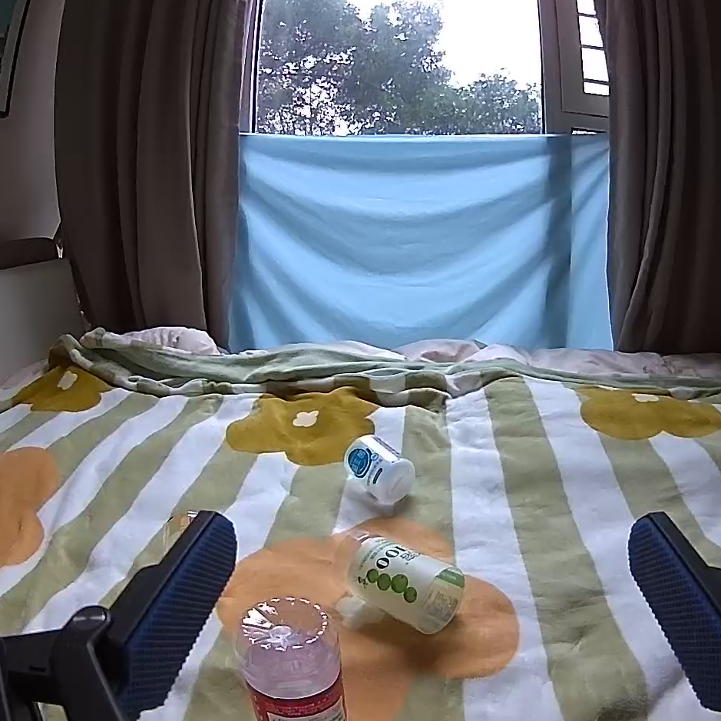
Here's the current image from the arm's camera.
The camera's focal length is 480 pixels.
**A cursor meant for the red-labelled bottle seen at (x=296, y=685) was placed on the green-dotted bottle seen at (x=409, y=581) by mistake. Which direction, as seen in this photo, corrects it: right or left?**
Left.

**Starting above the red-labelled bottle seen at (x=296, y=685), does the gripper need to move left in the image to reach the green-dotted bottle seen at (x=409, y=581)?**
No.

